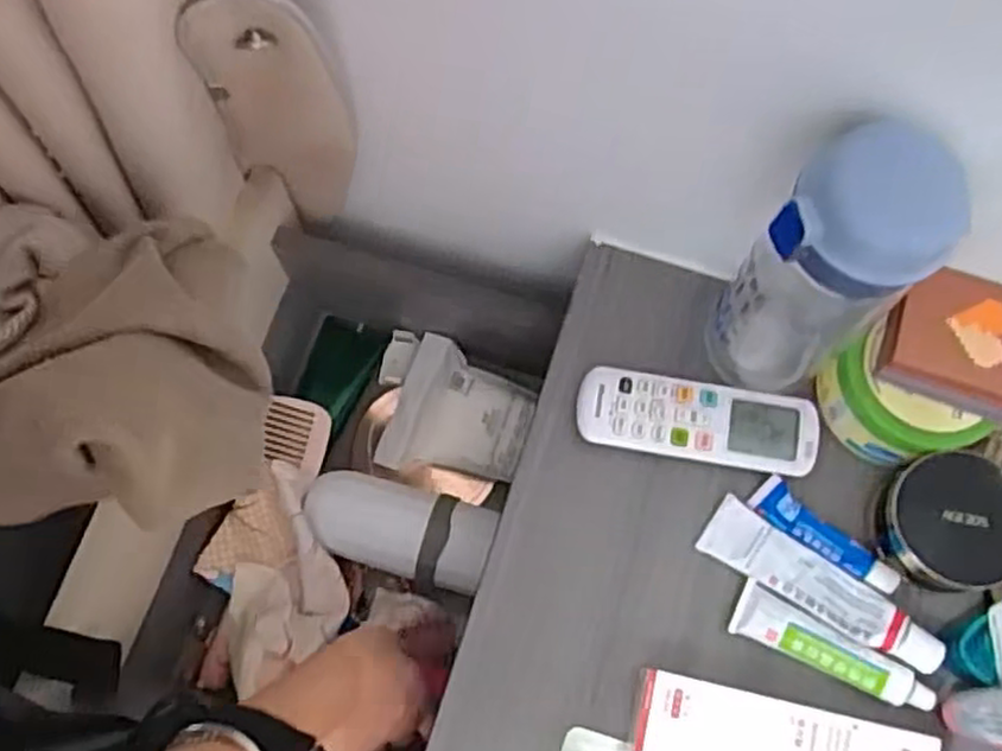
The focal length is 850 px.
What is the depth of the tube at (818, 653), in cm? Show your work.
Edge pixels: (735, 604), (928, 712)
Actual span ≈ 12.5 cm
Span in the image = √((928 - 735)² + (712 - 604)²) = 221 px
Distance = focal length × actual span / span in the image = 850 × 12.5 / 221 = 48.1 cm
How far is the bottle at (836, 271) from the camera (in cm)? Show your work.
Edge pixels: (707, 351), (951, 148)
Actual span ≈ 16.5 cm
Span in the image = √((951 - 707)² + (351 - 148)²) = 317 px
Distance = focal length × actual span / span in the image = 850 × 16.5 / 317 = 44.2 cm
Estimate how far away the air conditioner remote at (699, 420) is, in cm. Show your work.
Edge pixels: (574, 403), (820, 444)
Actual span ≈ 15.0 cm
Span in the image = √((820 - 574)² + (444 - 403)²) = 249 px
Distance = focal length × actual span / span in the image = 850 × 15.0 / 249 = 51.2 cm
